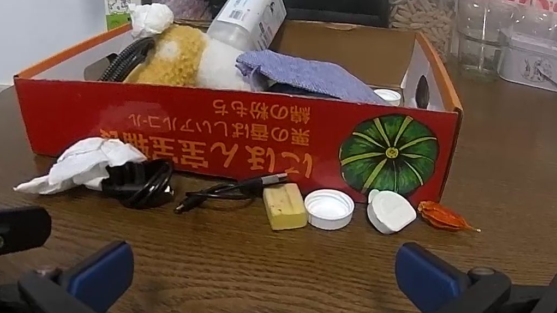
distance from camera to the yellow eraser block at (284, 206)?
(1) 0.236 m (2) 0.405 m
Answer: 1
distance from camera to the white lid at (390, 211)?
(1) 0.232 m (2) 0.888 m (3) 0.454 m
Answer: 1
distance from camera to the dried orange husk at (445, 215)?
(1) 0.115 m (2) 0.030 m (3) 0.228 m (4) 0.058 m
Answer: 3
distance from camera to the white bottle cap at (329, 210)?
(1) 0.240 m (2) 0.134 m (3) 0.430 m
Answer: 1
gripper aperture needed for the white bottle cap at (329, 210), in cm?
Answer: 2.9 cm
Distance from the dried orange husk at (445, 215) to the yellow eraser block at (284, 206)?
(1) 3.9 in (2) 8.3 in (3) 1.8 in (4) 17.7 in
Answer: 1
